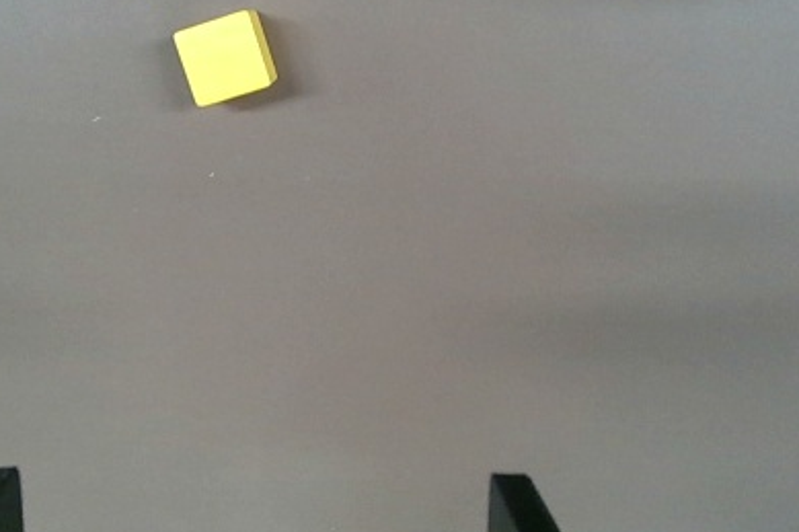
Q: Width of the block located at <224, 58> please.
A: approx. 5.6 centimeters
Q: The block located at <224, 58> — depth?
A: approx. 49.7 centimeters
